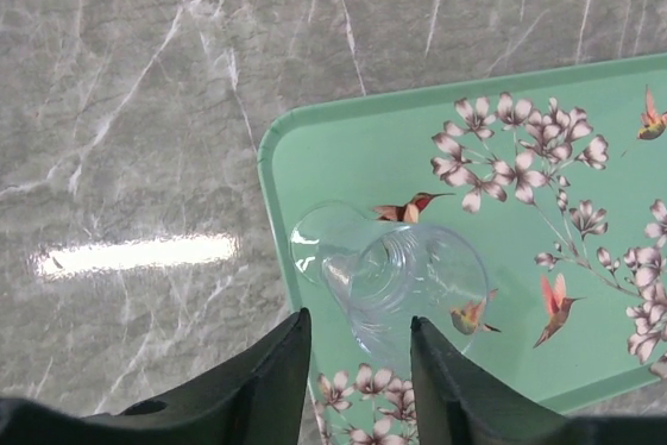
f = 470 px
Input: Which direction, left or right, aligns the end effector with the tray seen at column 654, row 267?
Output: right
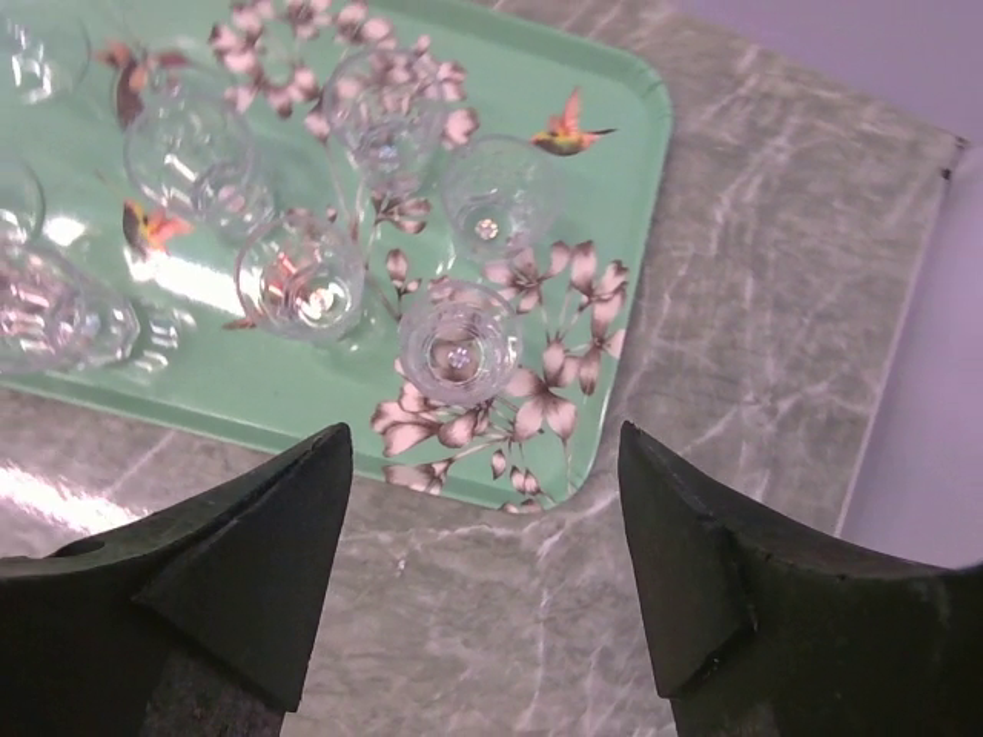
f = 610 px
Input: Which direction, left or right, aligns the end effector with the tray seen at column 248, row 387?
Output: left
